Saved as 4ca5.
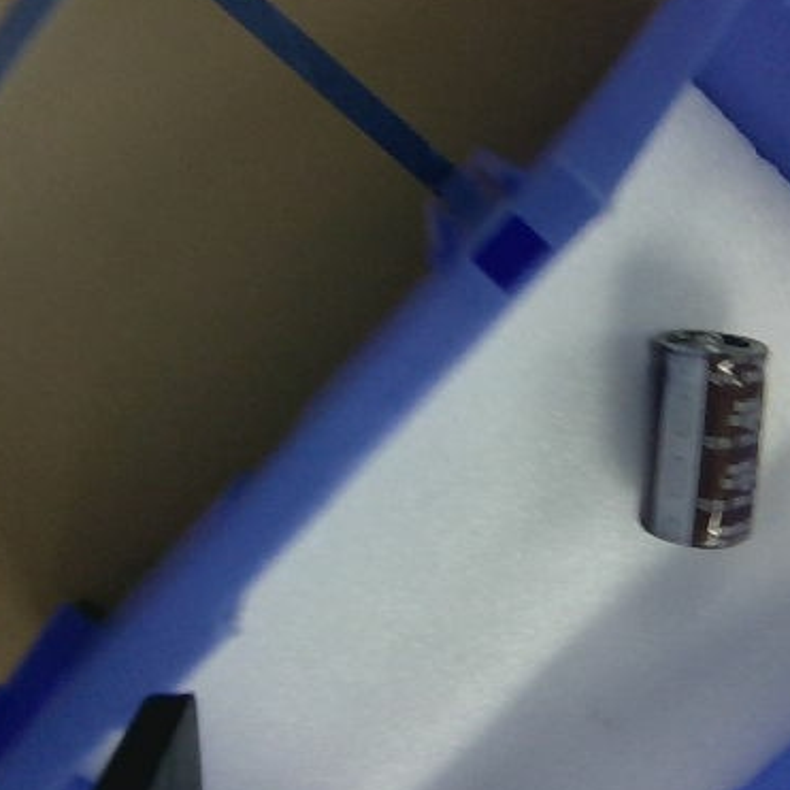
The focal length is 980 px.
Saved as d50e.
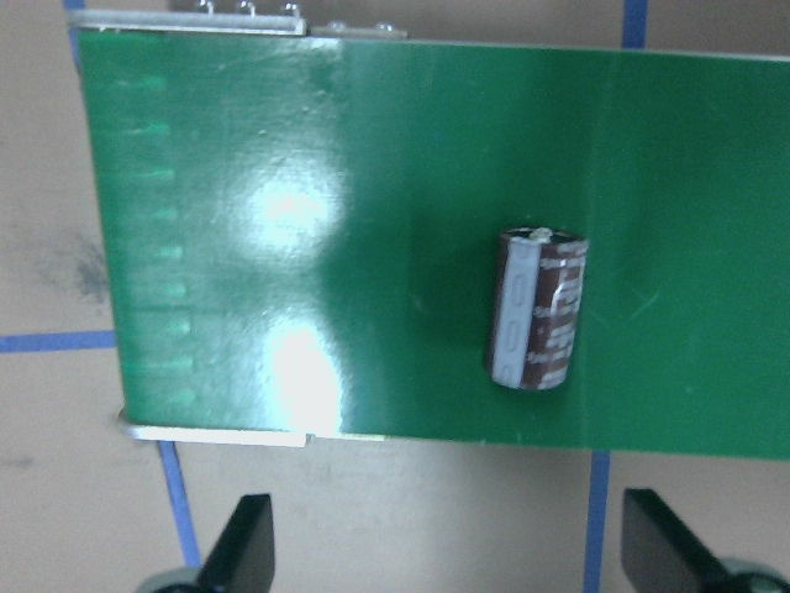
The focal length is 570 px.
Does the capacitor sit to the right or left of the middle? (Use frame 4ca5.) right
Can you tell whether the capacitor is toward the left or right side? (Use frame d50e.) right
